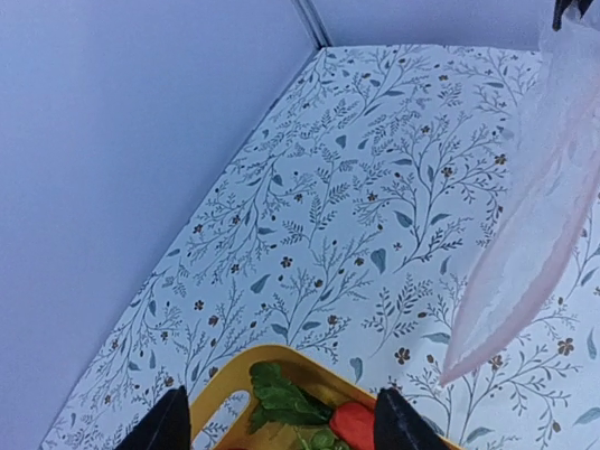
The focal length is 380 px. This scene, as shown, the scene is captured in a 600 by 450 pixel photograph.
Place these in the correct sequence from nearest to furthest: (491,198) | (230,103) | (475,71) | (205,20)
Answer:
(491,198)
(475,71)
(205,20)
(230,103)

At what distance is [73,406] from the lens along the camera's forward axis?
1.659ft

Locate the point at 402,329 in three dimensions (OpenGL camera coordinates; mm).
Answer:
(109, -111, -386)

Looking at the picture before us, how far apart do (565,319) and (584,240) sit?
0.095 meters

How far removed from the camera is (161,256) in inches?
25.08

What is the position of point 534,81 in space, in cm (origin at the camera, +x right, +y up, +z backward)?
(36.7, 21.9, -48.9)

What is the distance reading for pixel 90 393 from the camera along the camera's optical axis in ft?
1.668

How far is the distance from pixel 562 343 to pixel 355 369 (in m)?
0.216

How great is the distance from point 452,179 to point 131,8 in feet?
1.751

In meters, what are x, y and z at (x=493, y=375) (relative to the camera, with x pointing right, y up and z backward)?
(0.186, -0.145, -0.317)

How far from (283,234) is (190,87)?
0.309 metres

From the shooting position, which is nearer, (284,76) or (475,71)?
(475,71)

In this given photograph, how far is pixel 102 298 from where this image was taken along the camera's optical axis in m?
0.556

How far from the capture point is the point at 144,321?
1.796 ft

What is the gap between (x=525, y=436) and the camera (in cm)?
27.1

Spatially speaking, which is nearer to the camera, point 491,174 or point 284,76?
point 491,174

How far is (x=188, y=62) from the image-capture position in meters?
0.593

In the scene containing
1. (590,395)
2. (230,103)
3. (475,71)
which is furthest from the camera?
(230,103)

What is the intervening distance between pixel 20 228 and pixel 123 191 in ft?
0.574

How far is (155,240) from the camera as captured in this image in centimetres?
61.8

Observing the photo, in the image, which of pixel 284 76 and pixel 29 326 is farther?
pixel 284 76

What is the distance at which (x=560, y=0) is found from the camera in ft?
0.515

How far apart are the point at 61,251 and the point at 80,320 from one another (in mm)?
122
